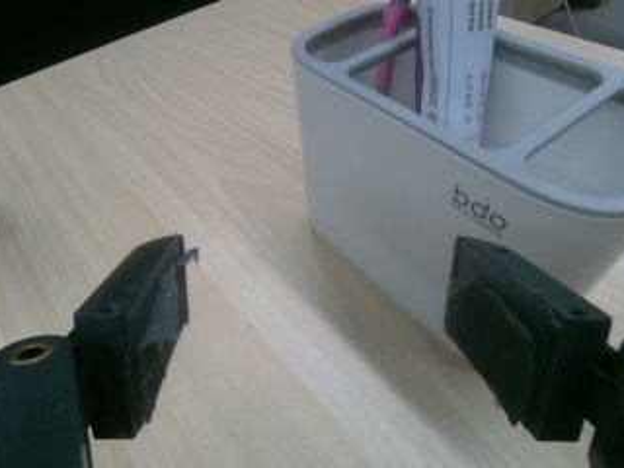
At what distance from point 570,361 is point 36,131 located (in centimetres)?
40.9

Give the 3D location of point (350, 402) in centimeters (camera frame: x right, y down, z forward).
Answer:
(1.7, 7.8, 19.8)

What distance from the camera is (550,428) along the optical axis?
0.074 meters

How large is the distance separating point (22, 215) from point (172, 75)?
19.4 centimetres

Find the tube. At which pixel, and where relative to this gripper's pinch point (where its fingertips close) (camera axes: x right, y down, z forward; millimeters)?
(459, 59), offset (58, -76, 60)

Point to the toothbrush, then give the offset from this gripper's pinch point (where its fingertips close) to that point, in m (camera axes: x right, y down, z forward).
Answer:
(392,30), offset (0.038, -0.102, 0.088)

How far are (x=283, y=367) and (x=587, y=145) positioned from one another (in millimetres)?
161

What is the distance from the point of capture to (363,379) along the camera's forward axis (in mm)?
205

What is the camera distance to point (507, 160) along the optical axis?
5.11 inches

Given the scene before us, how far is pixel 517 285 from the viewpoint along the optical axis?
79 mm

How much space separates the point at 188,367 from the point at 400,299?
0.113 m

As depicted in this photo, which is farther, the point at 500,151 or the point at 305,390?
the point at 305,390

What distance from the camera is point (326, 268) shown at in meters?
0.247

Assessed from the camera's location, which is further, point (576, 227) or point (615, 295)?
point (615, 295)

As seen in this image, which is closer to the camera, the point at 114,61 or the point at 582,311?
the point at 582,311

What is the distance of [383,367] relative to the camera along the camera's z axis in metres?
0.209

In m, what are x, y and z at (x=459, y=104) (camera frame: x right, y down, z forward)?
(0.060, -0.054, 0.180)

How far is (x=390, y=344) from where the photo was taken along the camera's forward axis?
21.7 cm

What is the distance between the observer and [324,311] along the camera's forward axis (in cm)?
23.0

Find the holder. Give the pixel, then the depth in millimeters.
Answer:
[410,195], 163 millimeters
